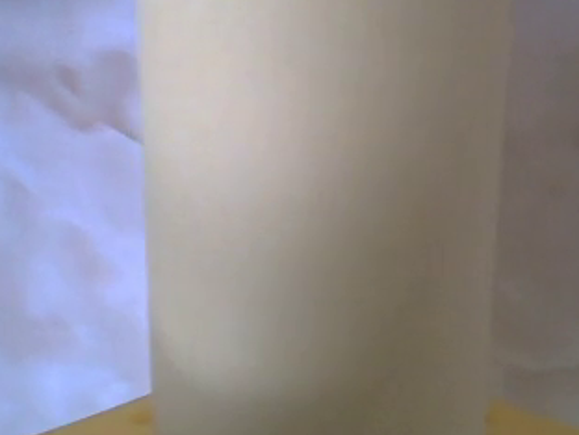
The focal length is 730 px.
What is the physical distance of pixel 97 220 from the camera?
0.741ft

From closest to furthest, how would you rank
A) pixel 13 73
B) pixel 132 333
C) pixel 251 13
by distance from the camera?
pixel 251 13, pixel 132 333, pixel 13 73

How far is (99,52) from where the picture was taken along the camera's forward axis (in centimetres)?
21.9

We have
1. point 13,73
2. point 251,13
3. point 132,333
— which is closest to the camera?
point 251,13

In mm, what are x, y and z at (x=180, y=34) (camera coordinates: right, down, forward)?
(-8, -14, 55)

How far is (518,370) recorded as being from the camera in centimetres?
14.5

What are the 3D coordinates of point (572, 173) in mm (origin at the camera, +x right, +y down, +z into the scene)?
(53, -8, 134)

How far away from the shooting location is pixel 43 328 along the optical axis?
0.249m

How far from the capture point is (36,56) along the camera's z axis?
0.240 meters

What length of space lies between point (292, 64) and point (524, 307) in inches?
4.13

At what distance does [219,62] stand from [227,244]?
0.014m

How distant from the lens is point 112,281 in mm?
224

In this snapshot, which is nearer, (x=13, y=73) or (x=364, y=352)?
(x=364, y=352)

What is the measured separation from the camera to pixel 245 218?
0.056 meters

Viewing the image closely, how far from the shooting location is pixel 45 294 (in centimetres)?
24.7

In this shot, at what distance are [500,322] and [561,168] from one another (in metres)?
0.033

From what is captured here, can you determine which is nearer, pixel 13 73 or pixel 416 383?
pixel 416 383

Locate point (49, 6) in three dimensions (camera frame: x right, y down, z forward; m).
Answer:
(-0.078, -0.069, 0.234)

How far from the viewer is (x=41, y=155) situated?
242mm

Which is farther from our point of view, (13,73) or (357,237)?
(13,73)

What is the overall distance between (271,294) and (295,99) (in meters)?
0.015

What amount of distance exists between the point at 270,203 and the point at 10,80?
8.76 inches
